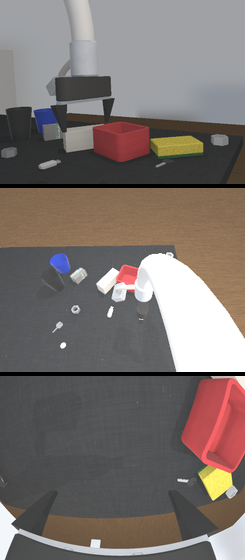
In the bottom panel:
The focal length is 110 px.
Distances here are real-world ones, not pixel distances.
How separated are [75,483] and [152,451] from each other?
0.553ft

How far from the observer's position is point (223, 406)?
79mm

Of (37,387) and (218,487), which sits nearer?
(37,387)

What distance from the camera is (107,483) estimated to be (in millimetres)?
225

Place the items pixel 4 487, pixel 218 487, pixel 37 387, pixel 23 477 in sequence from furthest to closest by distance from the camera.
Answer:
1. pixel 4 487
2. pixel 23 477
3. pixel 218 487
4. pixel 37 387

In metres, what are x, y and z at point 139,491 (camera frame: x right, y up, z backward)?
(0.036, -0.050, -0.238)

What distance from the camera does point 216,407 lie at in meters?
0.088

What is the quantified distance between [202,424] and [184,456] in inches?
3.21

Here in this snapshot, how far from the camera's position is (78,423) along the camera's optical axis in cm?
15.8

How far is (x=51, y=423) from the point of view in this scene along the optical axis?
15.5 cm

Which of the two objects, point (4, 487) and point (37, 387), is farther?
point (4, 487)

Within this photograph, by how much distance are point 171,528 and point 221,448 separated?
8.483 ft

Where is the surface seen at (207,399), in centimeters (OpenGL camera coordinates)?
(11.3, 9.0, -10.1)

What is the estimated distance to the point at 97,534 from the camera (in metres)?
2.313

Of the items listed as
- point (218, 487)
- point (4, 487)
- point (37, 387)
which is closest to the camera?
point (37, 387)

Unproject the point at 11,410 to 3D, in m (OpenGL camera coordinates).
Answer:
(-0.224, 0.116, -0.128)

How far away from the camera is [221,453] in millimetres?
159

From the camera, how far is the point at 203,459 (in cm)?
11.8

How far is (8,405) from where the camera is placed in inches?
4.79

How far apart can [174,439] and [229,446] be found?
0.376ft

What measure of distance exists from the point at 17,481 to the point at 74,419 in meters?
0.283

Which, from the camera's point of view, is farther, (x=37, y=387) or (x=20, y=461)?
(x=20, y=461)

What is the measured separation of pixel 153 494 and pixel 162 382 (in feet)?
0.710
